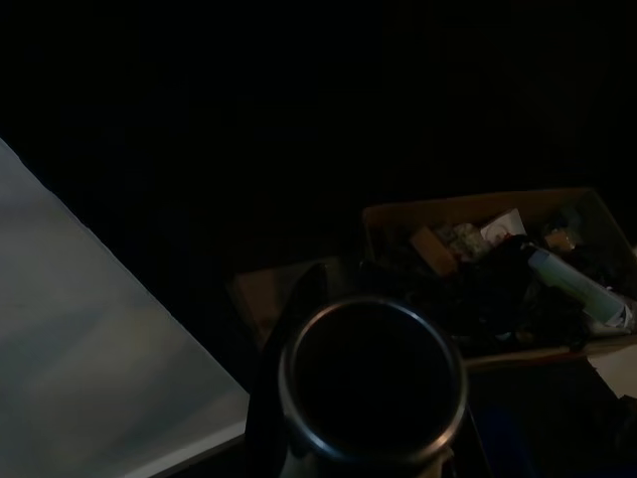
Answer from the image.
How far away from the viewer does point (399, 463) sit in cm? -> ~6.8 cm
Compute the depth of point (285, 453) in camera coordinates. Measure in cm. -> ~9.4 cm
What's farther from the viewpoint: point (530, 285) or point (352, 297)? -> Point (530, 285)
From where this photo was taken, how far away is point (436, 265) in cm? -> ~66.4 cm
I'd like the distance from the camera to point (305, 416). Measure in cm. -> ~7.2 cm
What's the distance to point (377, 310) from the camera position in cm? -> ~8.9 cm
